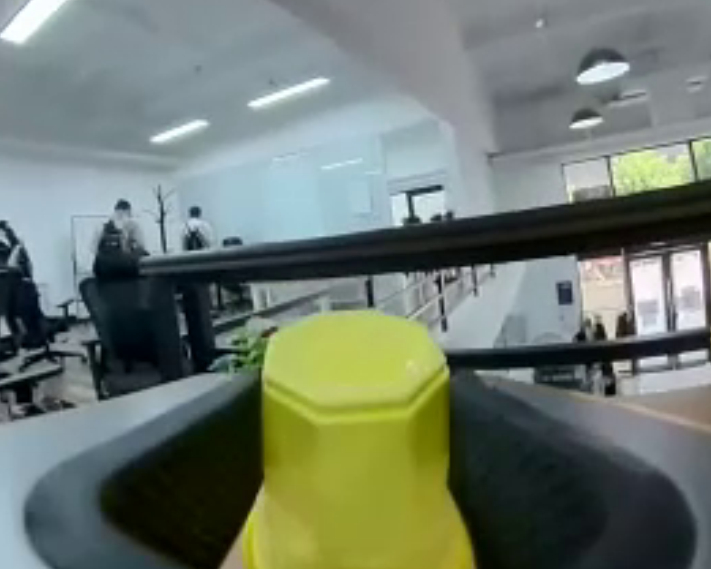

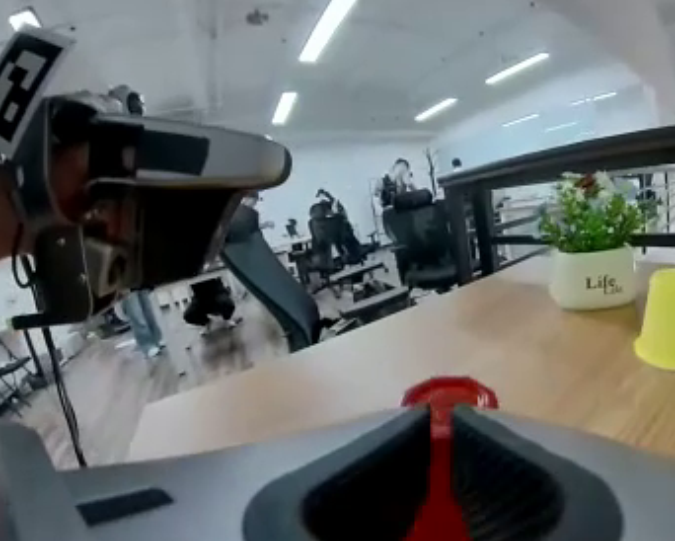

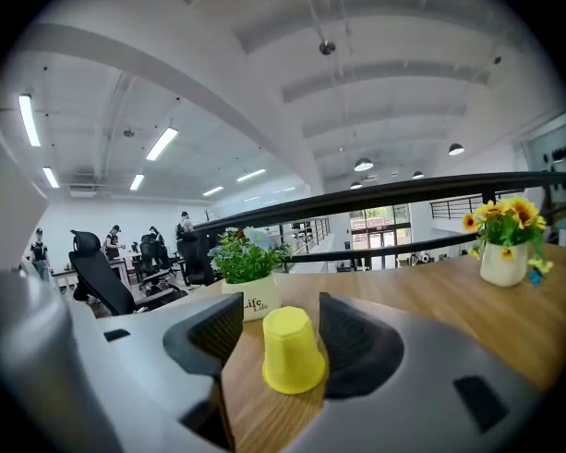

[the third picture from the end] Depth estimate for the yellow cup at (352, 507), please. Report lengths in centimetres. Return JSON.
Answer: {"answer_cm": 10.2}
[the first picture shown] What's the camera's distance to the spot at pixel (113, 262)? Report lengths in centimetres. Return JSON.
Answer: {"answer_cm": 216.8}
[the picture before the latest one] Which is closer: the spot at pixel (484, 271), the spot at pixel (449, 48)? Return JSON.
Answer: {"answer": "spot at pixel (484, 271)"}
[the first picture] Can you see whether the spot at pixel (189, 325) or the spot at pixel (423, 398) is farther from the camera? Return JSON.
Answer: {"answer": "spot at pixel (189, 325)"}
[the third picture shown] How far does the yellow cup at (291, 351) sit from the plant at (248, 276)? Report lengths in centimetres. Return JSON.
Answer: {"answer_cm": 16.6}
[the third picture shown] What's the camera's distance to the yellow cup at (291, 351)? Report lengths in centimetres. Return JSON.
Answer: {"answer_cm": 10.1}
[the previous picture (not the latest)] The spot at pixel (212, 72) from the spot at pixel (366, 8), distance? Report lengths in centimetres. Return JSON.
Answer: {"answer_cm": 234.2}
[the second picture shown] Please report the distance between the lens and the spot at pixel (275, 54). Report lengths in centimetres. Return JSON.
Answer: {"answer_cm": 388.3}
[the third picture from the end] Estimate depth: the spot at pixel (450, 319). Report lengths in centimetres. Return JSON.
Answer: {"answer_cm": 351.4}
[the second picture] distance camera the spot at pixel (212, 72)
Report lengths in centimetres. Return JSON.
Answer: {"answer_cm": 398.0}
